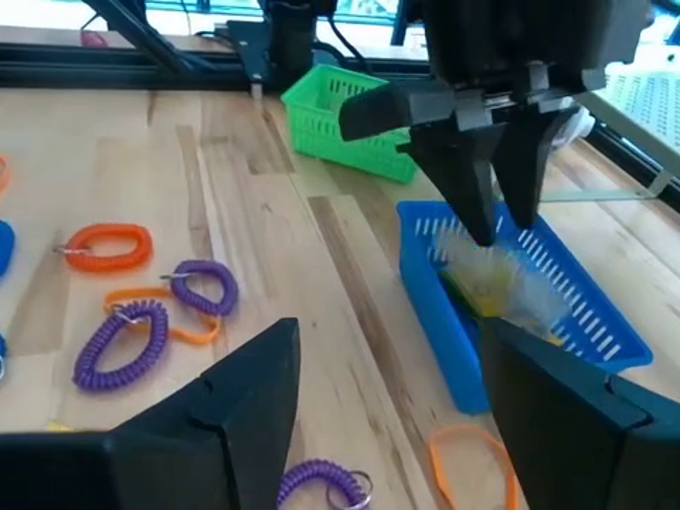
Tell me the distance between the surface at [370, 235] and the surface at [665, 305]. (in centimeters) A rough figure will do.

Around 26 cm, point to point.

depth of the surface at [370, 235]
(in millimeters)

About 391 mm.

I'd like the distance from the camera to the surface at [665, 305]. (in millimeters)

376 mm.

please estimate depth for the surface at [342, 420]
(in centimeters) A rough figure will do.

26 cm from the camera.

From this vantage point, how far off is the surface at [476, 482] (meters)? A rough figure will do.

Roughly 0.25 m.

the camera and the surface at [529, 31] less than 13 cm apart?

Nope

